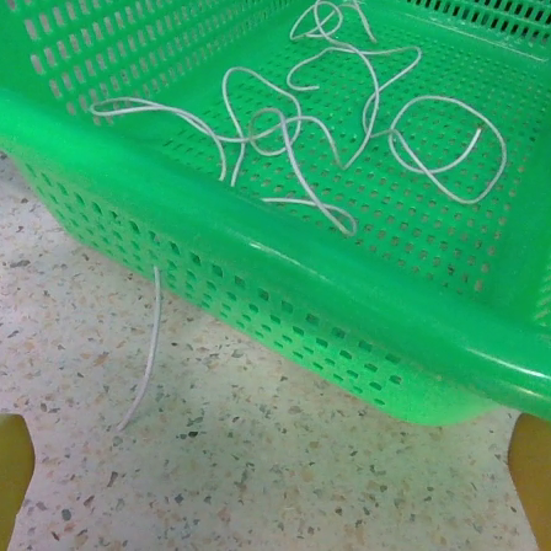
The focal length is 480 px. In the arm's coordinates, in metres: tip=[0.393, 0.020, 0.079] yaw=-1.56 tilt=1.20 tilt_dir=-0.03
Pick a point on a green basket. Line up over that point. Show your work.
Green basket: at (358, 299)
Where the gripper would land: (247, 527)
Gap right in the picture ~ 0.014 m
Gap up in the picture ~ 0.017 m
Picture right, in the arm's axes = (cos(yaw), sin(yaw)) = (cos(-1.56), sin(-1.56)) = (0.011, -1.000)
Picture up, in the arm's axes = (-sin(yaw), cos(yaw)) = (1.000, 0.011)
Move = gap right * picture right + gap up * picture up = 0.014 * (0.011, -1.000) + 0.017 * (1.000, 0.011) = (0.017, -0.014) m
New position = tip + move = (0.393, 0.020) + (0.017, -0.014) = (0.410, 0.006) m
Length of the move = sqrt(0.017**2 + (-0.014)**2) = 0.022 m
Lined up already (within 0.02 m)? 0.022 >= 0.02, so no
